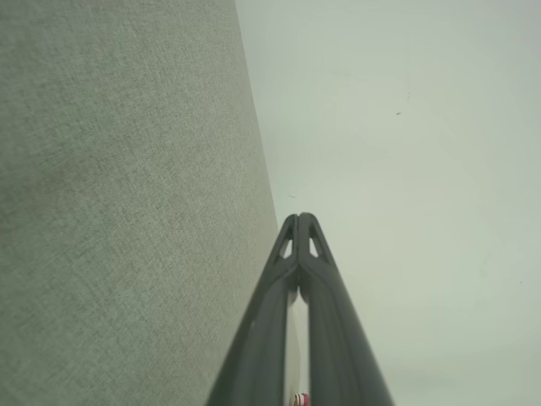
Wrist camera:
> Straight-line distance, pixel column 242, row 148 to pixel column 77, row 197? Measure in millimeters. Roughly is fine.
247 millimetres
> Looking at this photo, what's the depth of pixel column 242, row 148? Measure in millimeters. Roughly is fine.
371 millimetres
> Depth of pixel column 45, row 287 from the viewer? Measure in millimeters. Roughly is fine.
126 millimetres
